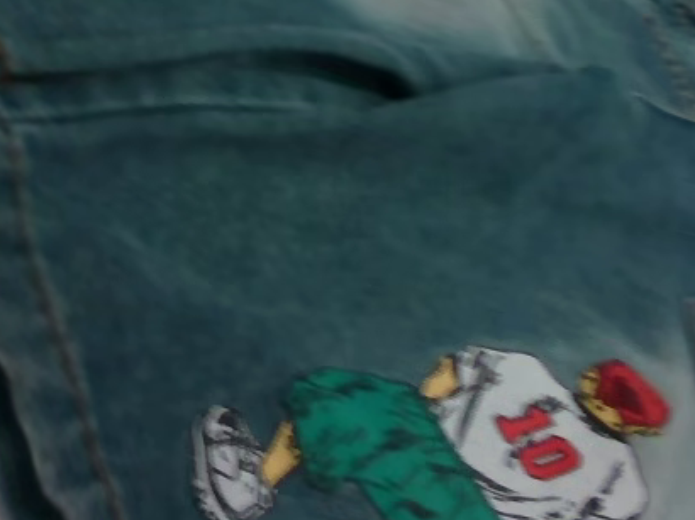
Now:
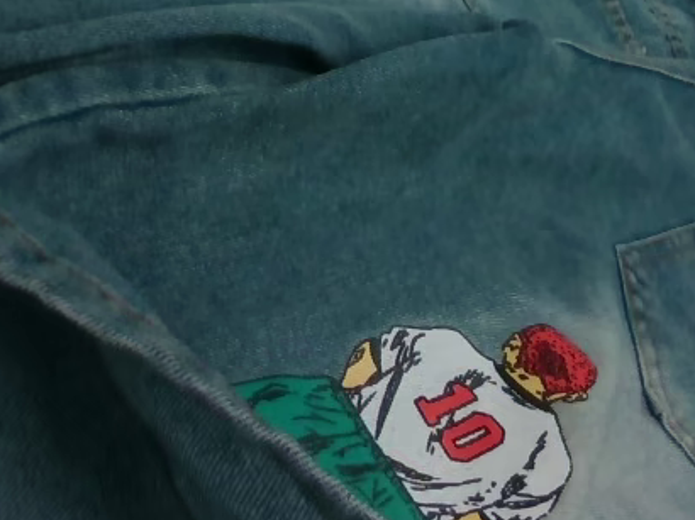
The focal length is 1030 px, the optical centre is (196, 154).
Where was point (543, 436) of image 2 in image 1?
[619, 465]
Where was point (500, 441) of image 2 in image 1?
[578, 465]
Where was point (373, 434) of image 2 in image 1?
[455, 443]
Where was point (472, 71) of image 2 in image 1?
[552, 109]
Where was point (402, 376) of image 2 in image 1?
[483, 394]
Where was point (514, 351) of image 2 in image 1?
[592, 383]
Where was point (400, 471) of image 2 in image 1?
[482, 481]
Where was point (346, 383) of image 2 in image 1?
[428, 393]
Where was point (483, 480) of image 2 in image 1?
[562, 499]
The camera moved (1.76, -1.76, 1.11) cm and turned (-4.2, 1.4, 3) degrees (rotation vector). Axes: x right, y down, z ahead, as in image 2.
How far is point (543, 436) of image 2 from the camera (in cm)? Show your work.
In image 1: (619, 465)
Lens distortion: small
With the camera's turn undone = (619, 465) rotated by (4.2, -1.4, -3) degrees = (596, 361)
Shift in y = 361 - 436 = -75 px
Pixels from centre = 361 - 154 = 207 px
Depth = (focal length · move down - pixels from centre · move ahead) / shift = (1030 · (-1.76) - 207 · 1.11) / (-75) = (-1812.8 - 229.77) / (-75) = -2042.57 / (-75) = 27.2 cm
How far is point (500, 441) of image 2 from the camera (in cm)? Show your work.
In image 1: (578, 465)
Lens distortion: small
With the camera's turn undone = (578, 465) rotated by (4.2, -1.4, -3) degrees = (556, 363)
Shift in y = 363 - 441 = -78 px
Pixels from centre = 363 - 154 = 209 px
Depth = (focal length · move down - pixels from centre · move ahead) / shift = (1030 · (-1.76) - 209 · 1.11) / (-78) = (-1812.8 - 231.99) / (-78) = -2044.79 / (-78) = 26.2 cm
